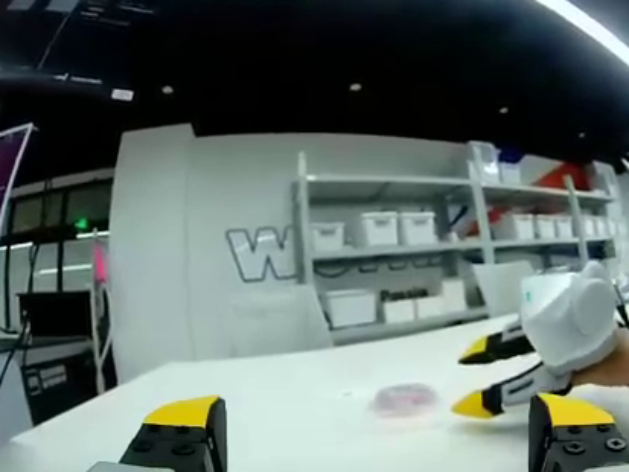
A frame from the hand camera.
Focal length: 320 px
Along the viewing direction, how far away is the spot at pixel (276, 153)?
10.3 feet
The spot at pixel (230, 315) and the spot at pixel (625, 212): which one is nearer to the camera?
The spot at pixel (230, 315)
distance from camera to the spot at pixel (134, 325)?
7.5 feet
